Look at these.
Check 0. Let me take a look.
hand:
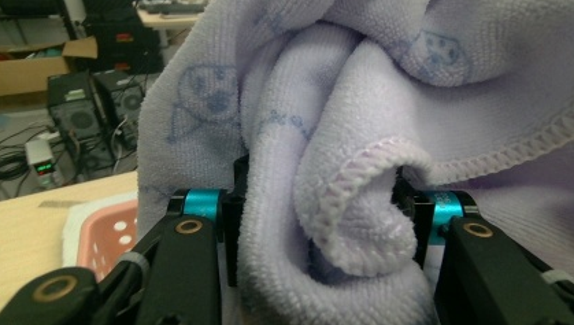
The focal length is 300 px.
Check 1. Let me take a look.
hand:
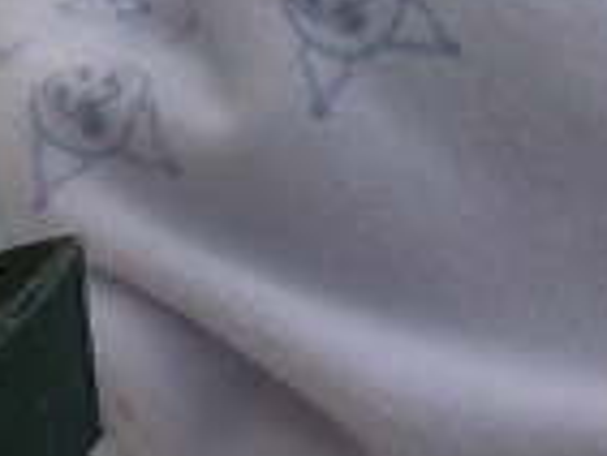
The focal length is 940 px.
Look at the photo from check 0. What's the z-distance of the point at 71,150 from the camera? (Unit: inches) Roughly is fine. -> 53 inches
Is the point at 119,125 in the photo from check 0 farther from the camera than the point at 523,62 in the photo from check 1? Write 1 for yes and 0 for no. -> 1
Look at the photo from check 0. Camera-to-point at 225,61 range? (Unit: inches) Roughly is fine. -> 3 inches
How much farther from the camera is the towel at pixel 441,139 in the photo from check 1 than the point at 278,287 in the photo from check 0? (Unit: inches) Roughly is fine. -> 4 inches
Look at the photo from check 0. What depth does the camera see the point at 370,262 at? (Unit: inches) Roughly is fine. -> 3 inches
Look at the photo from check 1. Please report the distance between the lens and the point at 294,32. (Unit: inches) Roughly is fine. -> 7 inches
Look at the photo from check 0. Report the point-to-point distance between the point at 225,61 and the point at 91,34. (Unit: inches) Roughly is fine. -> 93 inches
